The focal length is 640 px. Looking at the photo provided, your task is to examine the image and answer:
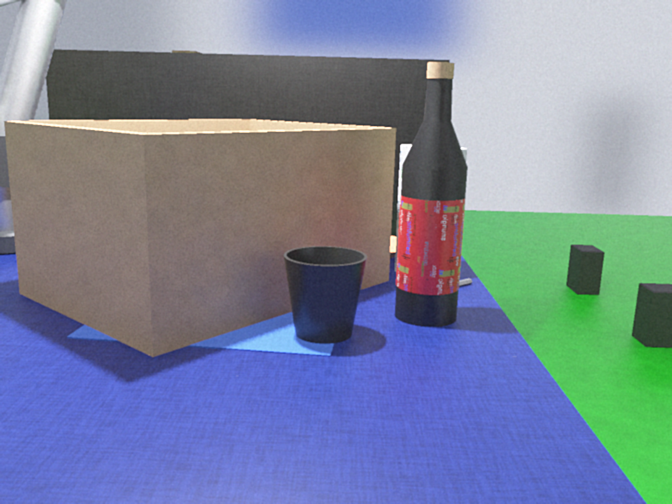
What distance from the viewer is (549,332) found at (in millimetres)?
2566

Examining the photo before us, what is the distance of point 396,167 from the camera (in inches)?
56.51

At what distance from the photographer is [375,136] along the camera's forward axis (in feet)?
2.803

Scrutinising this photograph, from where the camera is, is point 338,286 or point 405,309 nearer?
point 338,286

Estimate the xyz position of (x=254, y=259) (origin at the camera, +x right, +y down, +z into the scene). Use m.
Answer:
(-0.093, 0.009, 0.723)

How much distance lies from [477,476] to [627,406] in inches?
67.62

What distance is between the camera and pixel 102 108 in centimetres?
141.6

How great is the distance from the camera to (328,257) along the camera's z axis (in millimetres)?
738

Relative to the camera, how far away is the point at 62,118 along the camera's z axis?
1422 millimetres

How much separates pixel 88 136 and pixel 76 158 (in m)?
0.037

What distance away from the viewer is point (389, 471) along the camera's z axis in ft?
1.495

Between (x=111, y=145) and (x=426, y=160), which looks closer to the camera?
(x=111, y=145)

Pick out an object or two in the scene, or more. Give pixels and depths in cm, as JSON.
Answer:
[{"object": "bottle", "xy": [432, 212], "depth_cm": 72.0}, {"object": "cup", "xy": [324, 291], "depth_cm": 66.3}]

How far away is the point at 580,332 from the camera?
2.576 meters

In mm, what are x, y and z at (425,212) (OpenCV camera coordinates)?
(101, -44, 722)

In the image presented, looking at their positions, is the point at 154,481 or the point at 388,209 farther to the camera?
the point at 388,209

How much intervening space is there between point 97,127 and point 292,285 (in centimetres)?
38.7

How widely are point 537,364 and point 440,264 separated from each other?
6.12 inches
